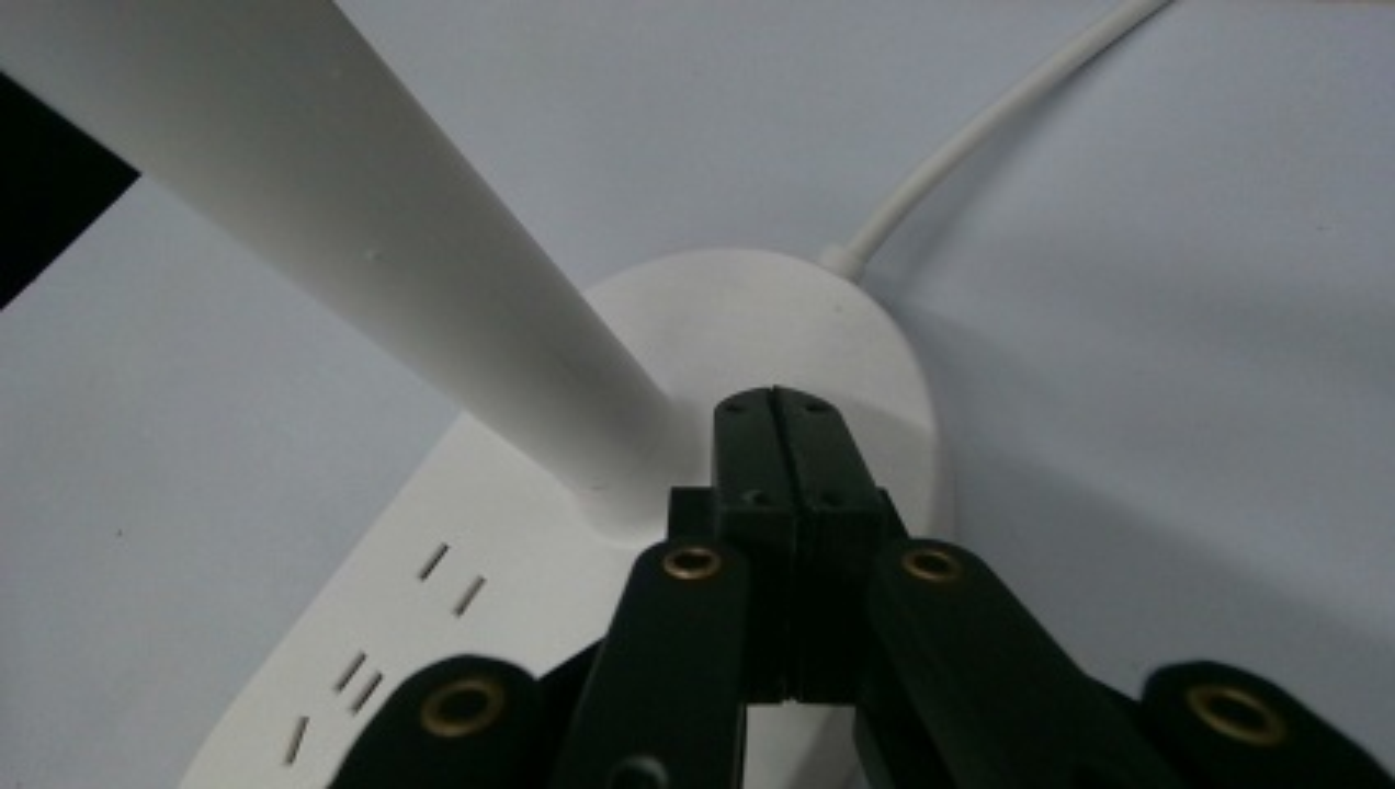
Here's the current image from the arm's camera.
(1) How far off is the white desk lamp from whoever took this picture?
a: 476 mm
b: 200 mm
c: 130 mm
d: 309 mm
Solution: c: 130 mm
